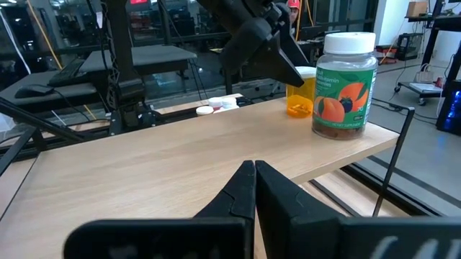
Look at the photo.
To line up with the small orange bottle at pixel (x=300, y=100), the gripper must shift right.
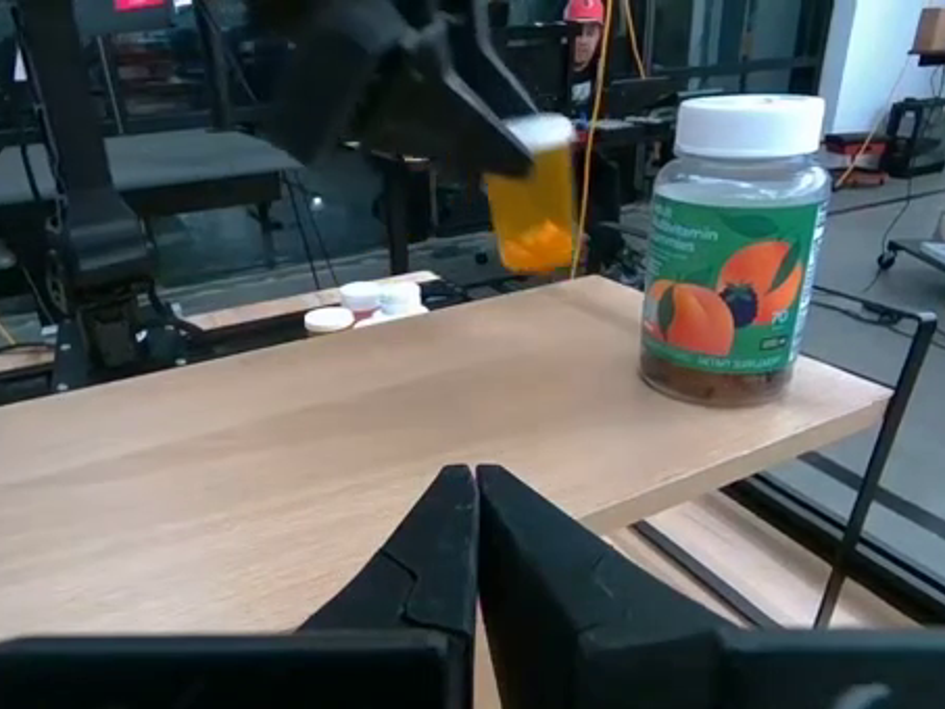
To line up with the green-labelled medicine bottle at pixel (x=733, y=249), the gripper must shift right.
